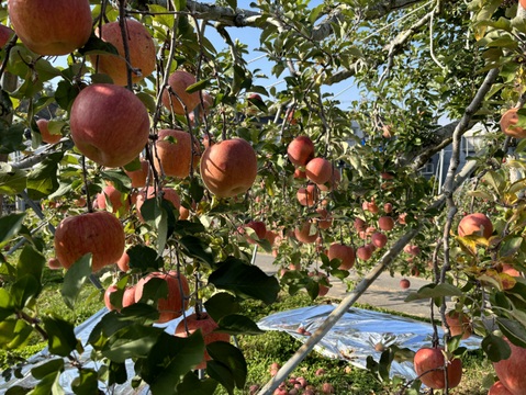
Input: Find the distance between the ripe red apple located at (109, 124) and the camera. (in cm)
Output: 63 cm
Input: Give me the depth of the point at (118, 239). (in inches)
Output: 31 in
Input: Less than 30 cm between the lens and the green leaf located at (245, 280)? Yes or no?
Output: No
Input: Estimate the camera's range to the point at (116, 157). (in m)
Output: 0.66 m
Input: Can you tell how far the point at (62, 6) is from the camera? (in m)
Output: 0.61 m
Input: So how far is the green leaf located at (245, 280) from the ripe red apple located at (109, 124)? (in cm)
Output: 23 cm
